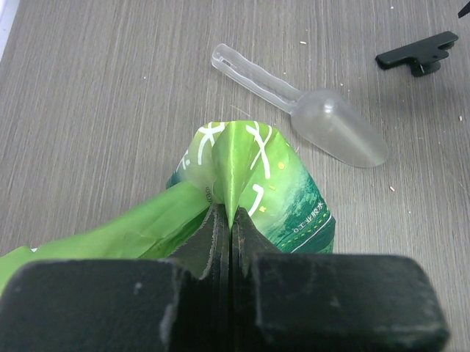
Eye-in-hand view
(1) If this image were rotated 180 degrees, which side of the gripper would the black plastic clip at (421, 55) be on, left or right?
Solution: left
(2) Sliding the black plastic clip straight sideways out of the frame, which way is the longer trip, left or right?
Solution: left
